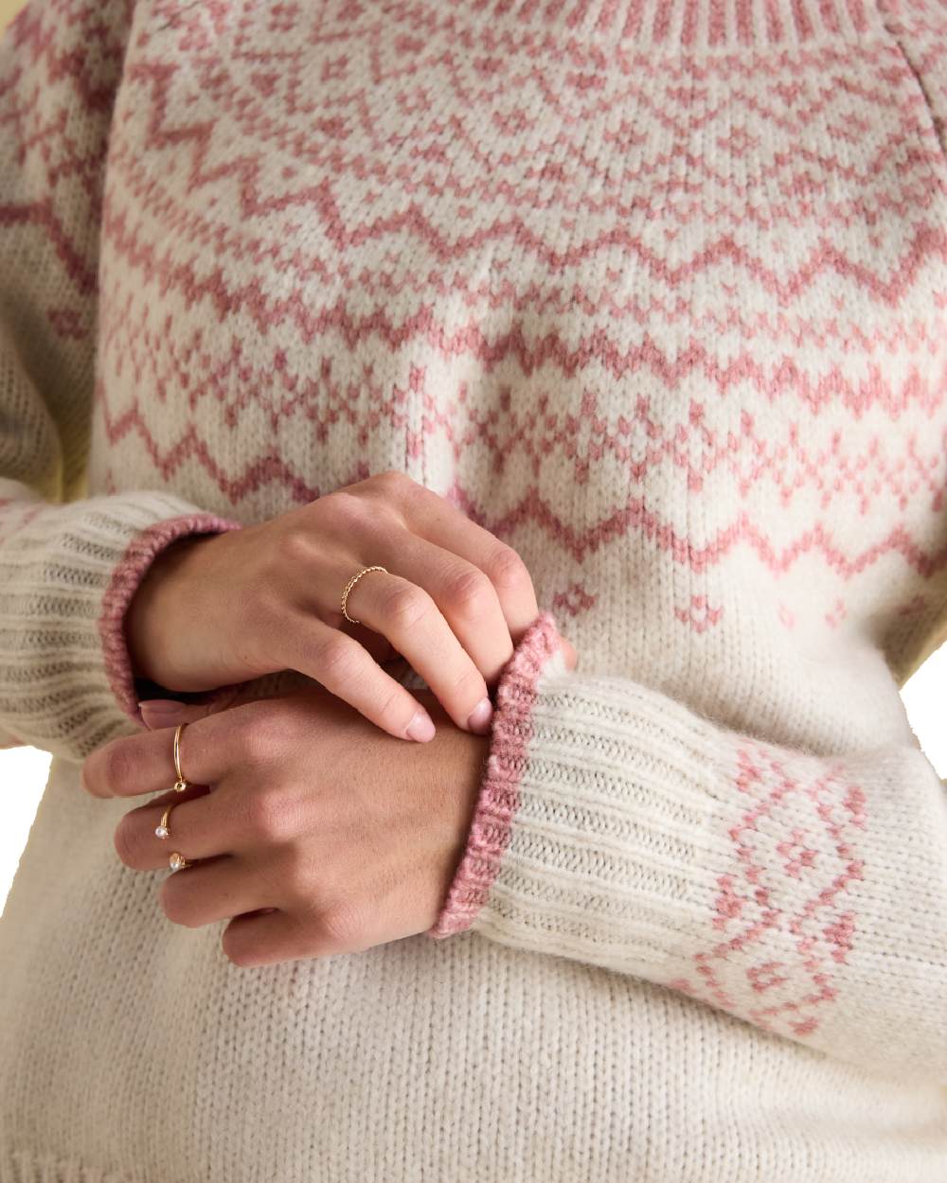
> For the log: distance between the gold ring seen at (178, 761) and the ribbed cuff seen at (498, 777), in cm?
about 8.8 cm
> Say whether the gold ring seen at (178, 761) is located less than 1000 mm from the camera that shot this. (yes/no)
yes
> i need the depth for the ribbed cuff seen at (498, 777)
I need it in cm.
about 45.4 cm
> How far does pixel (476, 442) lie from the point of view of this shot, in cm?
about 52.1 cm
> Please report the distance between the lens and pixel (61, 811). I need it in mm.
about 564 mm
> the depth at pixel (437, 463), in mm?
about 512 mm
